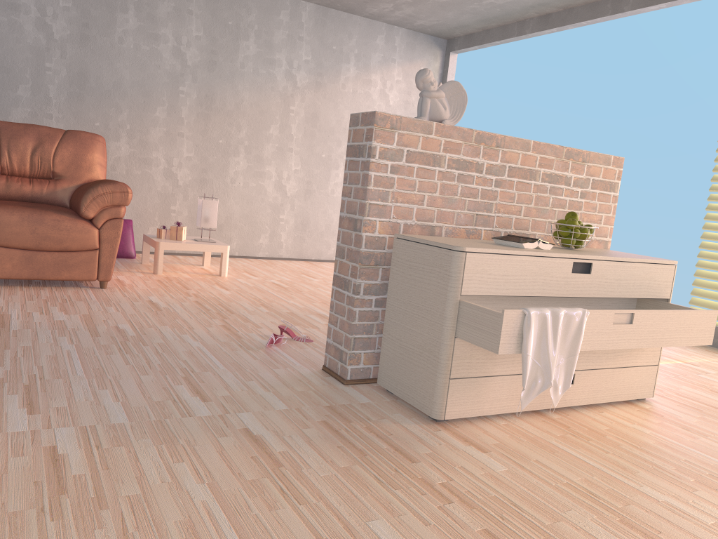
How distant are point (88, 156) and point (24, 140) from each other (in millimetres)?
392

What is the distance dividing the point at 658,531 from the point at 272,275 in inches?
152

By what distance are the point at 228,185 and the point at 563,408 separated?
163 inches

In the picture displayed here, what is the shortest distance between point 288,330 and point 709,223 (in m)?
2.99

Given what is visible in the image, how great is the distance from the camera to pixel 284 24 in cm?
581

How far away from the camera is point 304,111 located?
6053 mm

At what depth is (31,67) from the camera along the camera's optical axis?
192 inches

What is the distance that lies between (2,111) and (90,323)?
9.30ft

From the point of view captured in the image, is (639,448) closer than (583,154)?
Yes

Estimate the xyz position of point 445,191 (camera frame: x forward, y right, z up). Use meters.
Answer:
(2.53, 0.35, 0.32)

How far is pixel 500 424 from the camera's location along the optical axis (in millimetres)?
2192

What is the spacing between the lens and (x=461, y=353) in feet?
6.91

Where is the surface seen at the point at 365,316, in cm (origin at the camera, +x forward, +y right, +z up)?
(244, 3, -18)

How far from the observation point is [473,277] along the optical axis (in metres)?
2.08

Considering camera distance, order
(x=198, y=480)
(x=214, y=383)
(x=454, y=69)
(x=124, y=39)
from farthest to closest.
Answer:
(x=454, y=69) → (x=124, y=39) → (x=214, y=383) → (x=198, y=480)

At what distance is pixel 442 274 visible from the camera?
2.10 m

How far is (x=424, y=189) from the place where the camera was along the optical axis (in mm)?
2476

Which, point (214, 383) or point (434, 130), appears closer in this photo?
point (214, 383)

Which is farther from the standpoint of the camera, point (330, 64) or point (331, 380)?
point (330, 64)

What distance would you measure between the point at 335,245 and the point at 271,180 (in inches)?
37.9

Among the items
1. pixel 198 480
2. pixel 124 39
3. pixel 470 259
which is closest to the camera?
pixel 198 480

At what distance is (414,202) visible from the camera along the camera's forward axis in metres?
2.46

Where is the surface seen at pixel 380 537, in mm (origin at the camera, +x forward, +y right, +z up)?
(1385, 48, -596)
